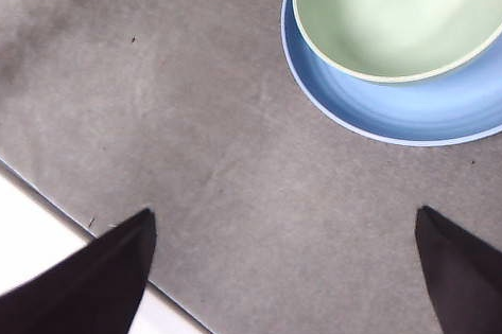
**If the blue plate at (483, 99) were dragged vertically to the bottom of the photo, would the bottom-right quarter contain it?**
yes

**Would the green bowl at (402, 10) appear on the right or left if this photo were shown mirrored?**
left

